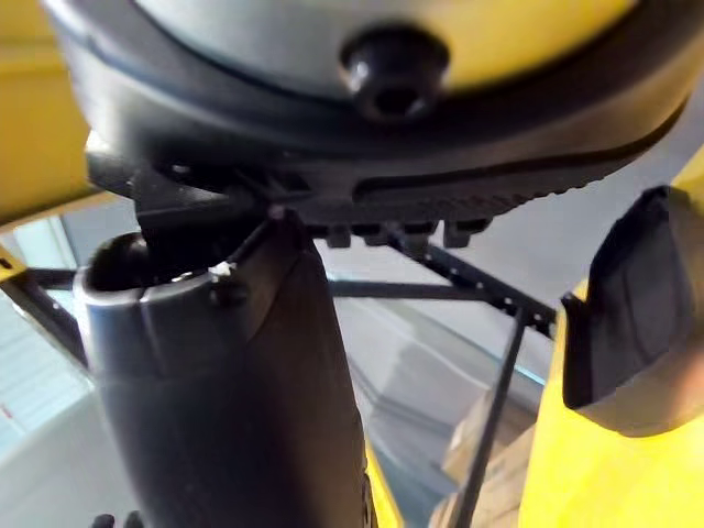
Checking: how far is pixel [315, 352] from my camera right now? -> 6.6 cm
Checking: how far is pixel [231, 466] from my camera right now? -> 5.6 cm
Checking: how far is pixel [208, 81] from my camera right now? -> 5.0 cm
